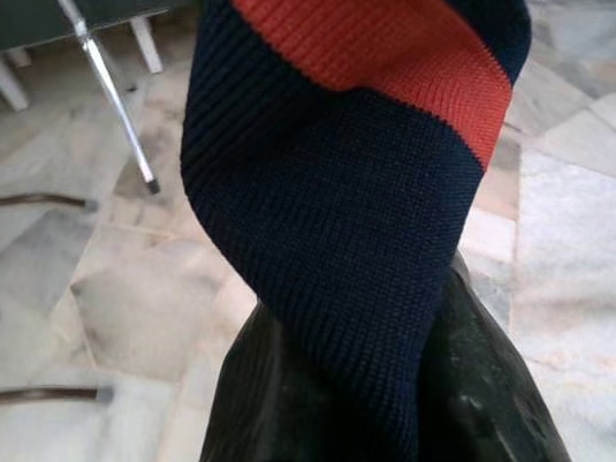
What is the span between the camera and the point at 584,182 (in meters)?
0.95

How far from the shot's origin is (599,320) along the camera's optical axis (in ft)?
2.58

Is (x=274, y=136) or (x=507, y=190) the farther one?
(x=507, y=190)

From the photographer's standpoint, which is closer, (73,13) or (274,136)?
(274,136)

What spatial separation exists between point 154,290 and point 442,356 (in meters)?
0.89

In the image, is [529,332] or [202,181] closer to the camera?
[202,181]

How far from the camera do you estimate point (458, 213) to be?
6.6cm

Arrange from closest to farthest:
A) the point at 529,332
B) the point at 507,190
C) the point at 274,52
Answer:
the point at 274,52
the point at 529,332
the point at 507,190

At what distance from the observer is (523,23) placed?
71mm

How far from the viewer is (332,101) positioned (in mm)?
61

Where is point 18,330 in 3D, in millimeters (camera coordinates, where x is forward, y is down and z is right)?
(872, 182, -531)

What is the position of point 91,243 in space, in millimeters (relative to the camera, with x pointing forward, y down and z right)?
(969, 26, -445)

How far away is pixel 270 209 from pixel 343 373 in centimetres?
2.2

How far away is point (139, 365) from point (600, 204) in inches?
36.80

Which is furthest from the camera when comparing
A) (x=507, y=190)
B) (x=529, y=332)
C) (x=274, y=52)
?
(x=507, y=190)

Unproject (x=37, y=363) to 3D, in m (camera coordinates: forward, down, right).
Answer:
(0.834, 0.232, -0.475)

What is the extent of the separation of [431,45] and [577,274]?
3.005 feet

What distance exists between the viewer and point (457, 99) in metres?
0.06

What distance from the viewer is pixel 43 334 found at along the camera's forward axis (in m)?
0.86

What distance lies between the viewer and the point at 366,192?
60 mm

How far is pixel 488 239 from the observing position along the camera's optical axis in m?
0.89

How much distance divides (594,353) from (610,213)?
308 millimetres
